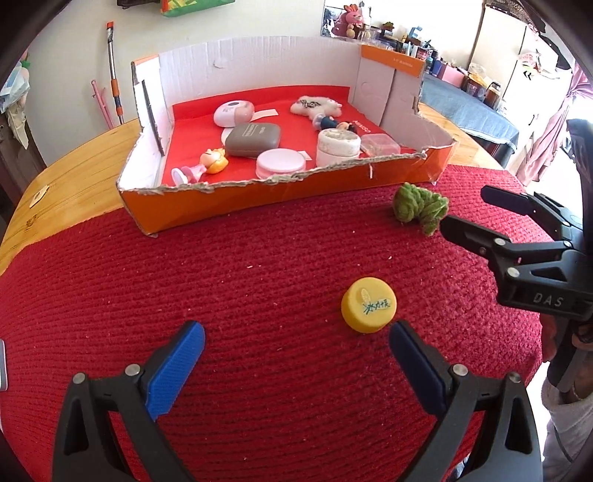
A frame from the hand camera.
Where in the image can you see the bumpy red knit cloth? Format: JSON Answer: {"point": [259, 297]}
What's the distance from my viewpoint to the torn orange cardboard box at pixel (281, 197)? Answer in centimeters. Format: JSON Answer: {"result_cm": 15.1}
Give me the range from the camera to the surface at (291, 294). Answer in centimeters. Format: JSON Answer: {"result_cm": 12.6}
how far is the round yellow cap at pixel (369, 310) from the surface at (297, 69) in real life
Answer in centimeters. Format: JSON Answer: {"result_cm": 30.8}
